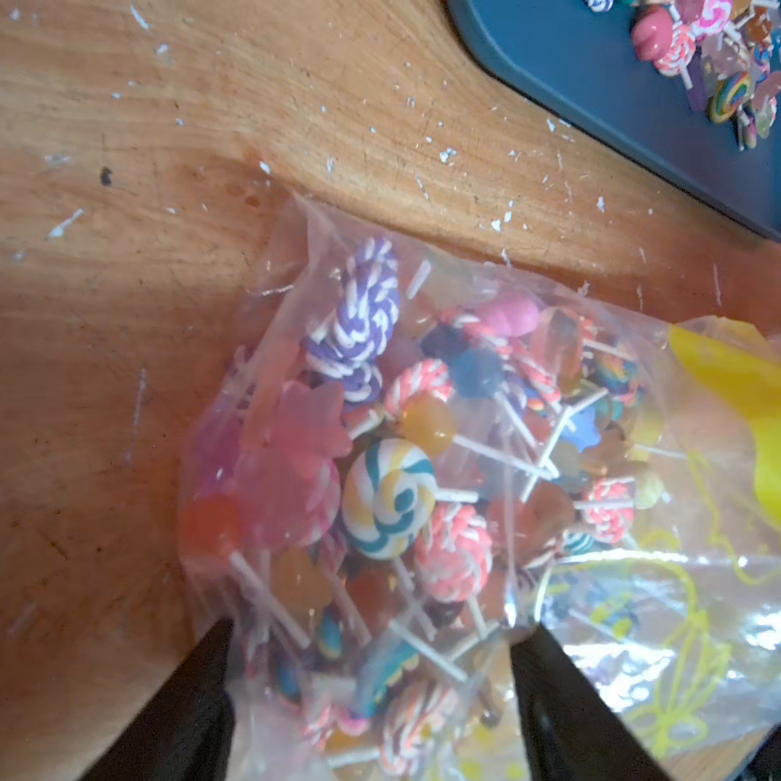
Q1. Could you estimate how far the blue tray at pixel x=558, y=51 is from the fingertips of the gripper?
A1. around 230 mm

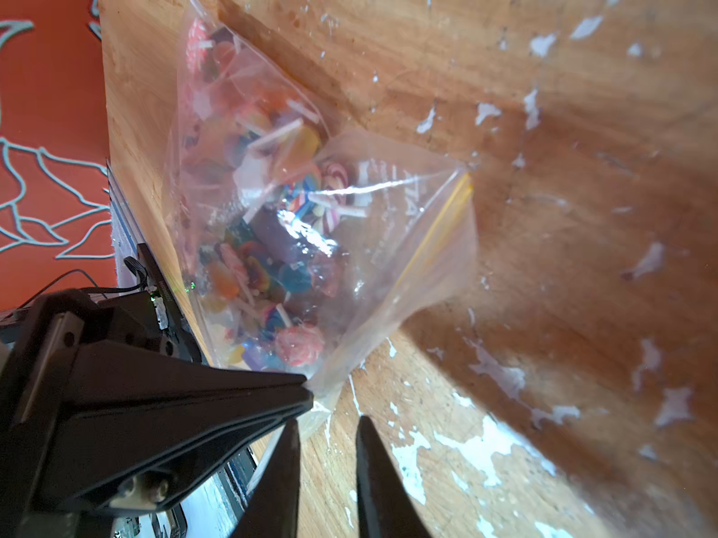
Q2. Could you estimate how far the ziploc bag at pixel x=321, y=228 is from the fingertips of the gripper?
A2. around 71 mm

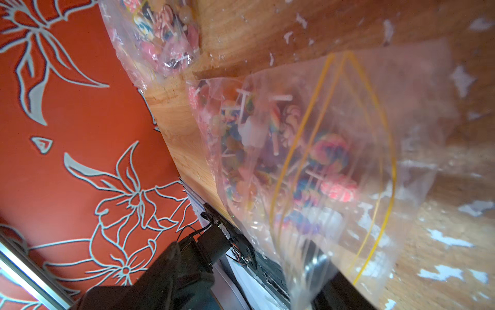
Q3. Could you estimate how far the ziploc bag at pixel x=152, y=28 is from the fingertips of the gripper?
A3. around 209 mm

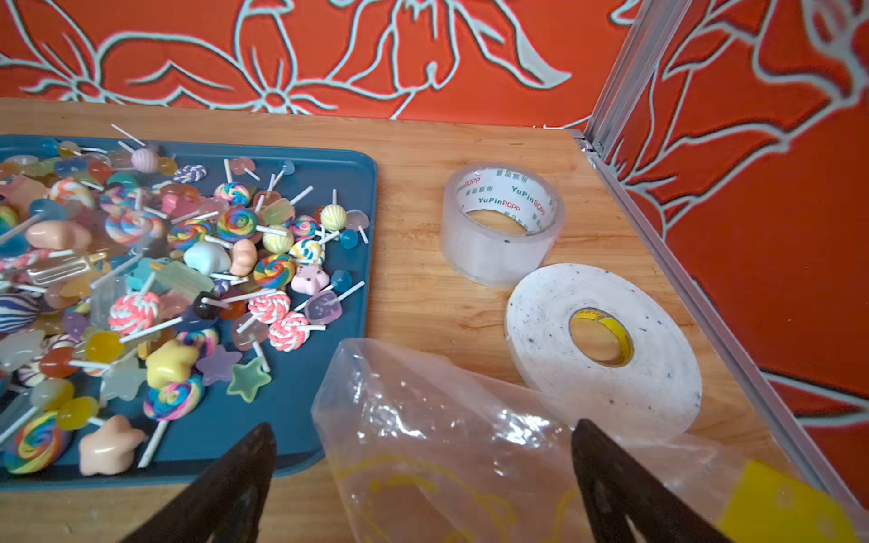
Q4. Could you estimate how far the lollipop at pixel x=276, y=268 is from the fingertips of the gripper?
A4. around 157 mm

